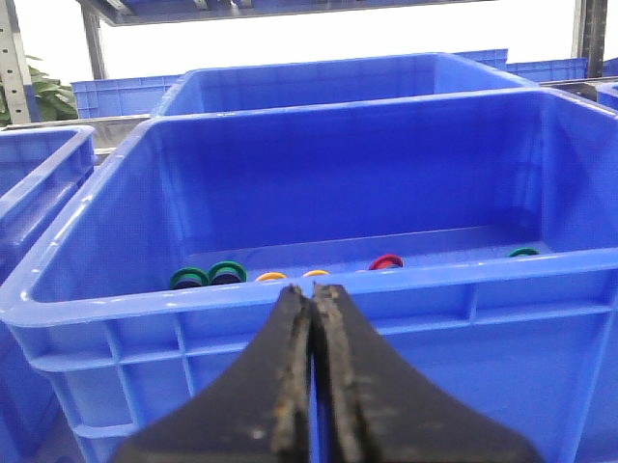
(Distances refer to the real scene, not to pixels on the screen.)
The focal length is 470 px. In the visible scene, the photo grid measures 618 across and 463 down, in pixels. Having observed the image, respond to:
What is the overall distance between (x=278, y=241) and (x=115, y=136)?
755 millimetres

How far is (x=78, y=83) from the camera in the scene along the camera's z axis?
145.6 centimetres

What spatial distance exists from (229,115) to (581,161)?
1.117 ft

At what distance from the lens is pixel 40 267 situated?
23.5cm

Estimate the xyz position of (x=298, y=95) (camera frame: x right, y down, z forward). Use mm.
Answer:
(-19, -195, 802)

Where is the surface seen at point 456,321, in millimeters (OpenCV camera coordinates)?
(69, 52, 223)

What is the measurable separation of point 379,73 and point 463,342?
2.099 feet

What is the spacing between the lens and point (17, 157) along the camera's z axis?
480 millimetres

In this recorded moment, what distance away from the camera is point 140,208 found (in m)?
0.399

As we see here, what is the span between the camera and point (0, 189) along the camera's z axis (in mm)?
491

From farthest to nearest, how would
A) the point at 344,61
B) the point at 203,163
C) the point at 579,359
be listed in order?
the point at 344,61, the point at 203,163, the point at 579,359

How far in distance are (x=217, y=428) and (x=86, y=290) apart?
251 millimetres

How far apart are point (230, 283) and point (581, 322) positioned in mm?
295

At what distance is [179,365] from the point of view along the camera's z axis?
0.219m

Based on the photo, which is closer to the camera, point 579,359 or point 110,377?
point 110,377

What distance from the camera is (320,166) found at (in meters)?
0.511

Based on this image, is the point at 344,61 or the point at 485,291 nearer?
the point at 485,291

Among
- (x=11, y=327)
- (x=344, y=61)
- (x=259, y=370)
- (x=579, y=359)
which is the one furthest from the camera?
(x=344, y=61)

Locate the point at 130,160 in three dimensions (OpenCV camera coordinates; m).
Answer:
(-0.147, -0.041, 0.392)

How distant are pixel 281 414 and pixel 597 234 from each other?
17.94 inches

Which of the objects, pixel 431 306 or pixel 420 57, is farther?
pixel 420 57

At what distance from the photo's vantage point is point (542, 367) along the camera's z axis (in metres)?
0.246

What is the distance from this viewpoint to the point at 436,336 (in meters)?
0.229
